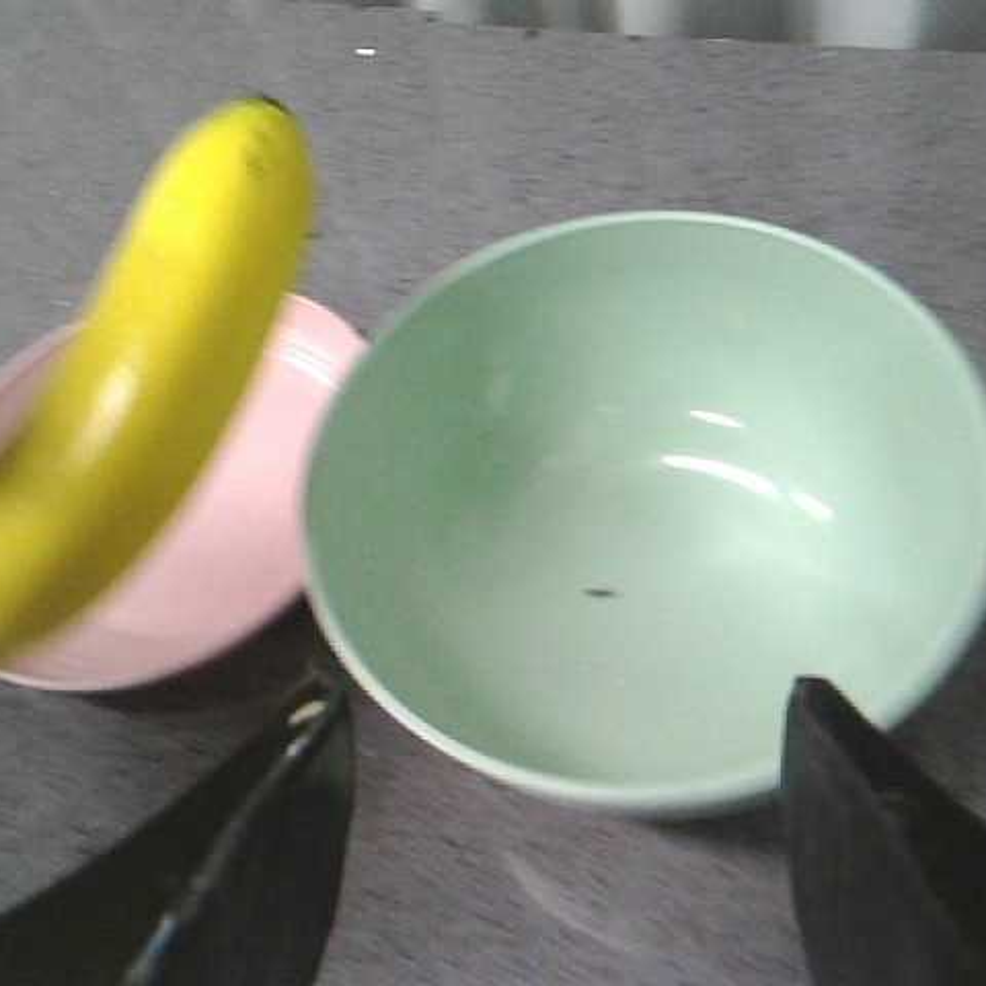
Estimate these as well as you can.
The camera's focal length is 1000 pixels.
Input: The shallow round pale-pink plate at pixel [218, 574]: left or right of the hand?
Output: Left.
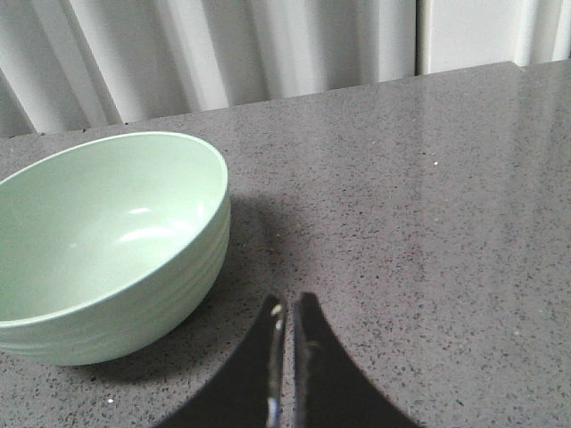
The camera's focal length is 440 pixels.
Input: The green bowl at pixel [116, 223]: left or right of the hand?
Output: Left.
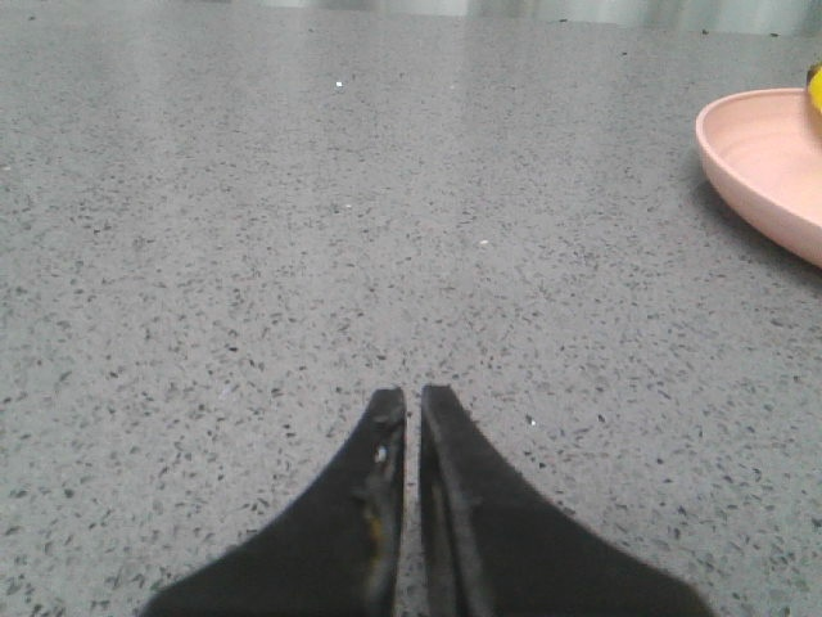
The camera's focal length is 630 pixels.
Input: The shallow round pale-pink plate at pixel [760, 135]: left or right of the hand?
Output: Right.
